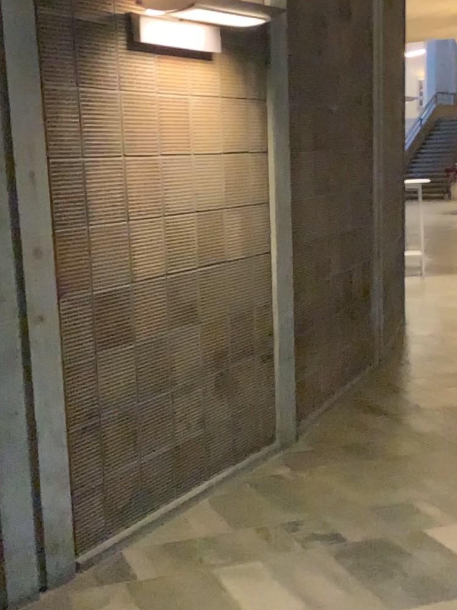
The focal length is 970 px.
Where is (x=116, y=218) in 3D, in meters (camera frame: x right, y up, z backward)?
(-0.44, 0.34, -3.83)

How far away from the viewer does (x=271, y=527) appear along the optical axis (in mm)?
4039

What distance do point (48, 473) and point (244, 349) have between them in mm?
1495

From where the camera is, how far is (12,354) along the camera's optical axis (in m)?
3.34

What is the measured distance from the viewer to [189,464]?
4.40m

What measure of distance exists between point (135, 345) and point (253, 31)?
1.71 m

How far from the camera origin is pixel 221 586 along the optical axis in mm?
3504

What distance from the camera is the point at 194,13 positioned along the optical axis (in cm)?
416

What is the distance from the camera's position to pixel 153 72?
3967 millimetres

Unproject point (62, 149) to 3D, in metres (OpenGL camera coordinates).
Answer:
(-0.60, 0.56, -3.53)

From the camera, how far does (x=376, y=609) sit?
3.29 meters

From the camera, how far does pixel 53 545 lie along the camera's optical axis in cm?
359

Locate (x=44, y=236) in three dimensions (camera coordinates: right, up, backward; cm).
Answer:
(-66, 25, -348)

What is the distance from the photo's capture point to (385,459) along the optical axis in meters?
4.86
